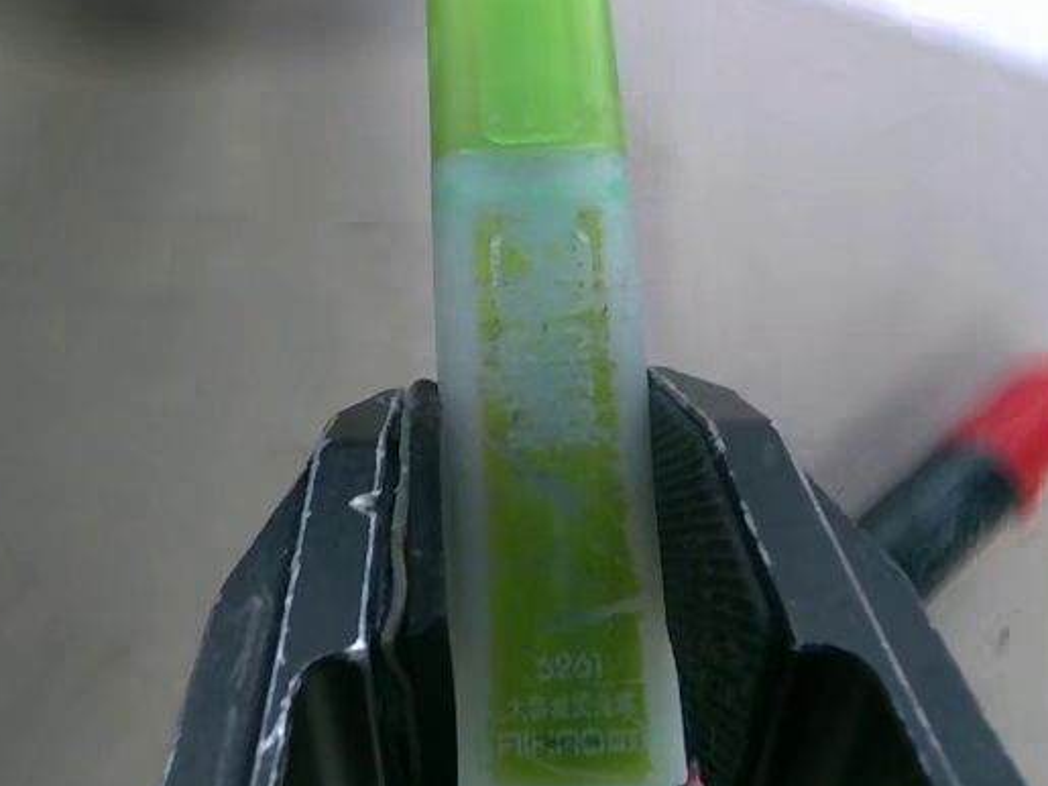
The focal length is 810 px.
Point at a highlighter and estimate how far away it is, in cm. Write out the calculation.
Position in the image: (546, 341)
Opposite edges: (437, 377), (643, 366)
Span in pixels = sqrt((643 - 437)^2 + (377 - 366)^2) = 206 px
Real span: about 2.3 cm
Distance from the camera = focal length * real span / span in pixels = 810 * 2.3 / 206 = 9.0 cm
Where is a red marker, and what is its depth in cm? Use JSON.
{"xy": [996, 444], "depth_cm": 15.6}
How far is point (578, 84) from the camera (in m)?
0.10
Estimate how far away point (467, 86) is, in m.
0.10
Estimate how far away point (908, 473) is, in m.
0.16
